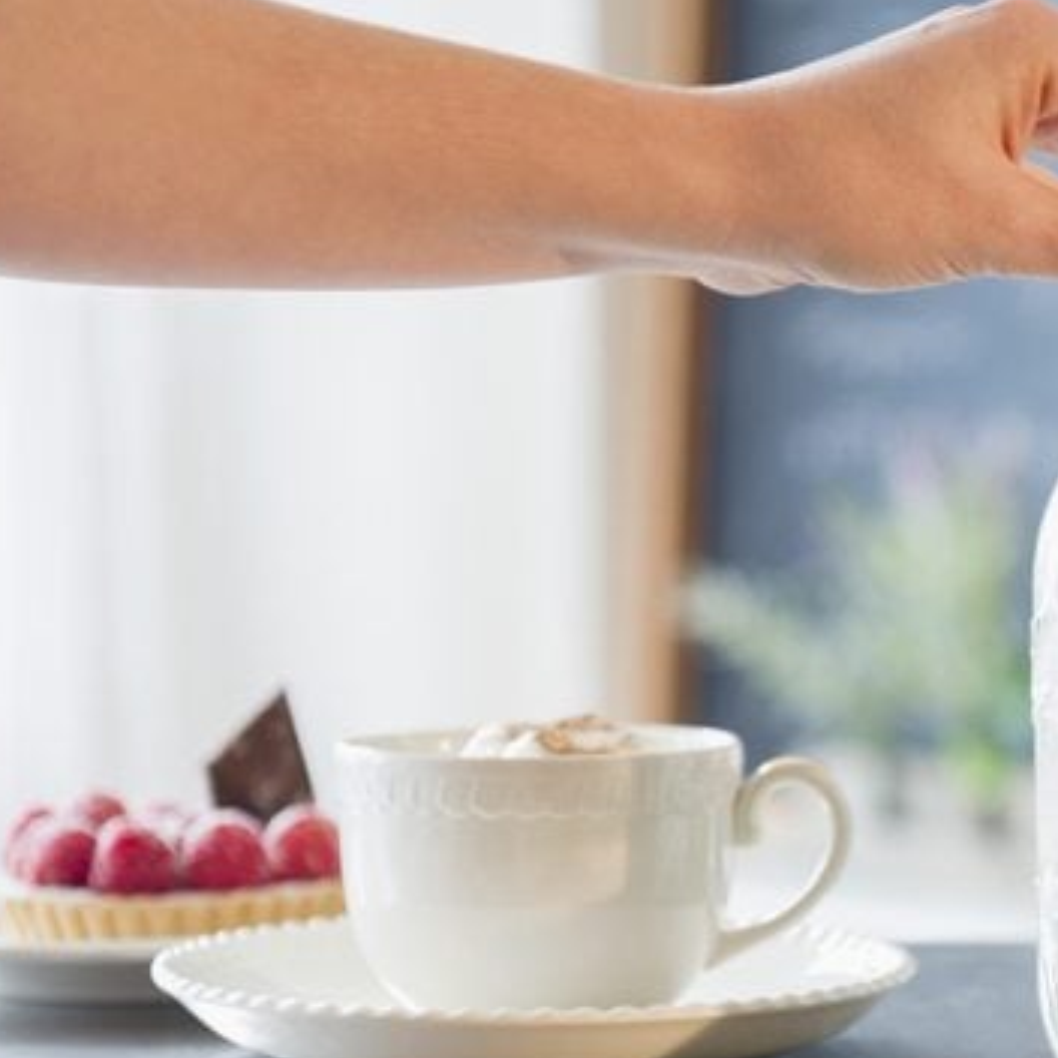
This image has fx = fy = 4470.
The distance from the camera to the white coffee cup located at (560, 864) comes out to 0.925 meters.
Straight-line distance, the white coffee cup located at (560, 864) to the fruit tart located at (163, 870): 0.238 meters.
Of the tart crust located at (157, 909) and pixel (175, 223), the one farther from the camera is the tart crust located at (157, 909).
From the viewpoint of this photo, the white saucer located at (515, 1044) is 0.893 meters away.
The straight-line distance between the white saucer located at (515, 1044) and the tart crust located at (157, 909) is 0.248 meters.
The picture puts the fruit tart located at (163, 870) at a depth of 1.135 meters.
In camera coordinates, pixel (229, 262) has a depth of 0.915 meters.
